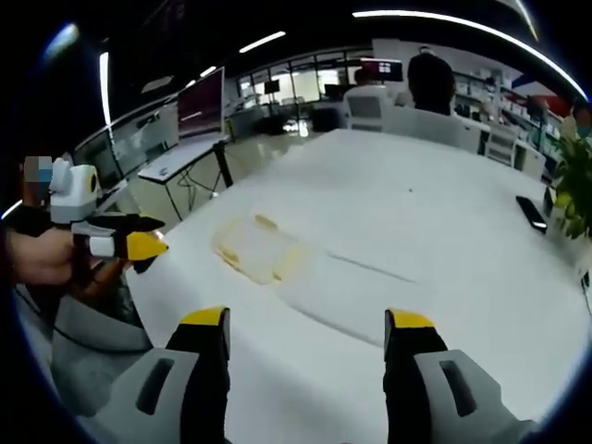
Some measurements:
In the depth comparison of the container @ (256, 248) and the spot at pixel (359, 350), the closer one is the spot at pixel (359, 350).
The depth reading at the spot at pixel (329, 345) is 20.2 centimetres.
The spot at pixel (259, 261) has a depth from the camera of 32.6 centimetres.
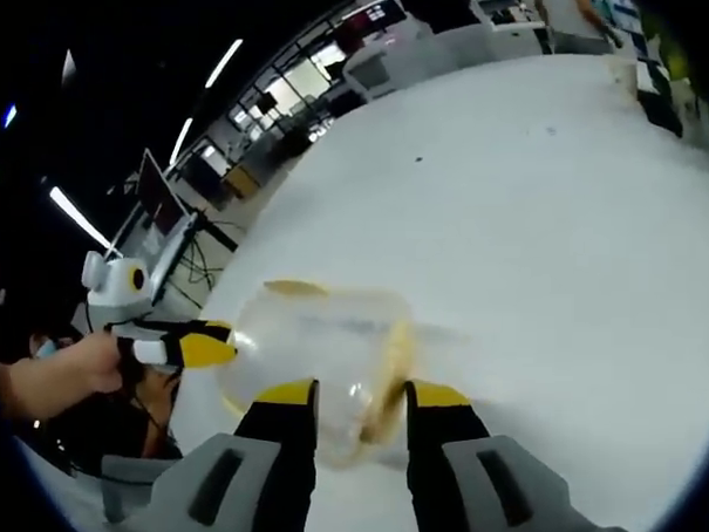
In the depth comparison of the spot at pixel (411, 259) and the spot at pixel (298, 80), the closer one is the spot at pixel (411, 259).
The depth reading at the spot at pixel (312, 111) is 423.7 centimetres.
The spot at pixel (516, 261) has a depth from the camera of 17.1 centimetres.
